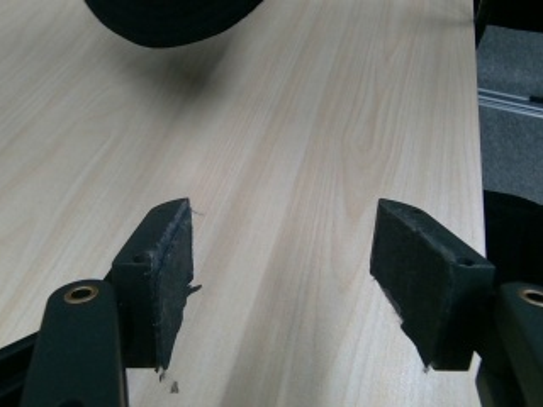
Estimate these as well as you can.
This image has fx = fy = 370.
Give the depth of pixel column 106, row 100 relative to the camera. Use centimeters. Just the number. 25.5
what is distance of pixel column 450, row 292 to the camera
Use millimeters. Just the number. 74
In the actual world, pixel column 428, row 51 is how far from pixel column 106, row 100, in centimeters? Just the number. 25.4
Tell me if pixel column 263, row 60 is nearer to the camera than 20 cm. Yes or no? no
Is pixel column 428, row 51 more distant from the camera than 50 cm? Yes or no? no
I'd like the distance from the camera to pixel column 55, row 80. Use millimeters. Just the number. 265
